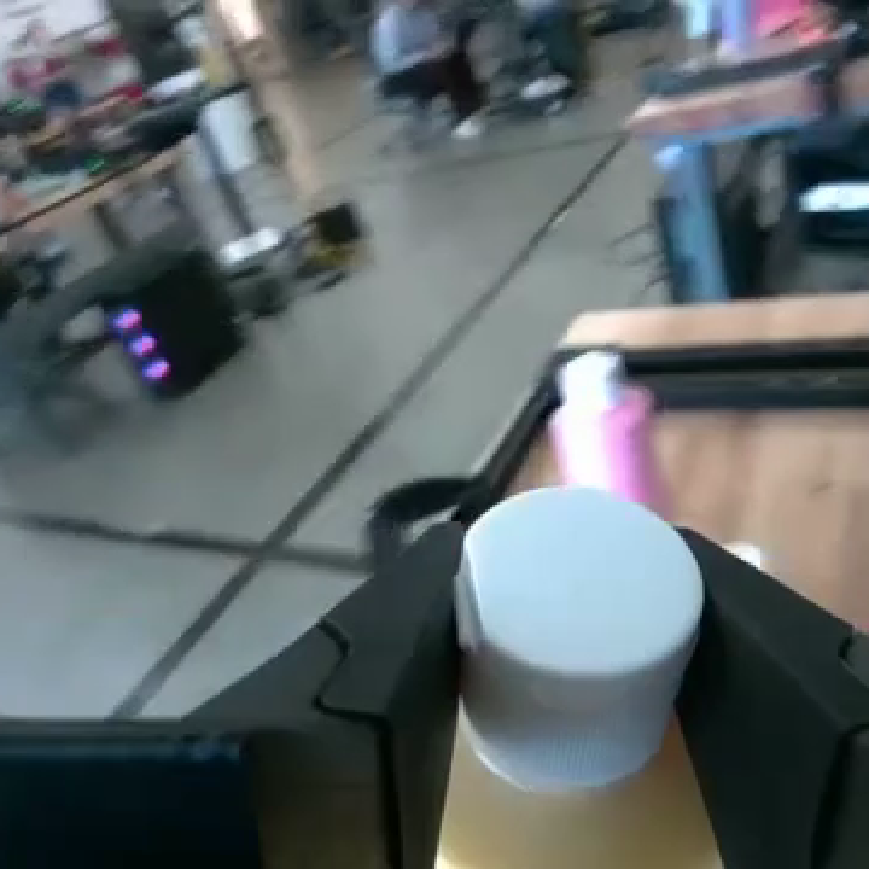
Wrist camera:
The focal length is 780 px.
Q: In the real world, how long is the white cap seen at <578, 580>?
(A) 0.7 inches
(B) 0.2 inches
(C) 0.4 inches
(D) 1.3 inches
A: (D)
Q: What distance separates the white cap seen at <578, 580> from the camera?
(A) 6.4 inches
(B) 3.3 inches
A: (B)
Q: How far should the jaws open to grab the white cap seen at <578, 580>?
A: 0.9 inches
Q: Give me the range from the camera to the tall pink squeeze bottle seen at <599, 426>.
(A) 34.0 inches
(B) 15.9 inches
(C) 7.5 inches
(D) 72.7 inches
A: (B)
